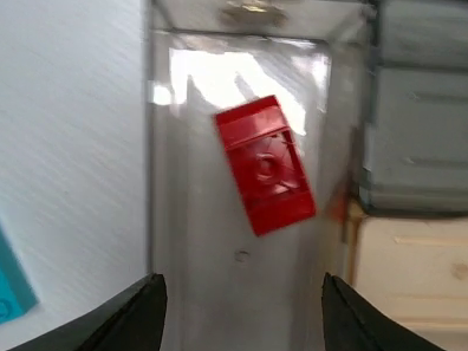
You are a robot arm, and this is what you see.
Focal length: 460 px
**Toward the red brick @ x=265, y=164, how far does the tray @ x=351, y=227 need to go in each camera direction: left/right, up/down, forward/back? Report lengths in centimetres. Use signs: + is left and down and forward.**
(3.3, -2.9, 3.5)

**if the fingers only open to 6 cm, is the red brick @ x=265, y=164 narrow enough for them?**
Yes

